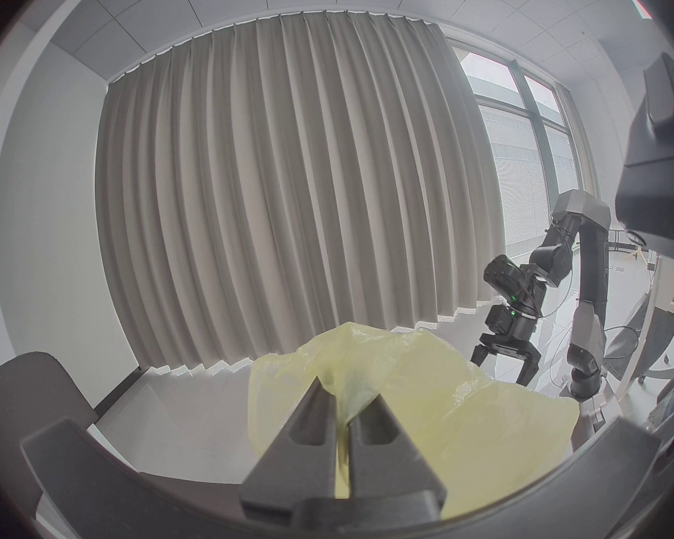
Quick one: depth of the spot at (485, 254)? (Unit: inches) It's roughly 53.5 in from the lens.
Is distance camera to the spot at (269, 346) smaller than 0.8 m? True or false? False.
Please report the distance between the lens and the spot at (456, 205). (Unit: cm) It's about 129.7 cm away.
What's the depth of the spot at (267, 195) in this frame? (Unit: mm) 1210 mm, roughly.
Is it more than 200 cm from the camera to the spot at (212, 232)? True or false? False.
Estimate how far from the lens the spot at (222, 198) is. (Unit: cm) Somewhere near 115.0 cm.
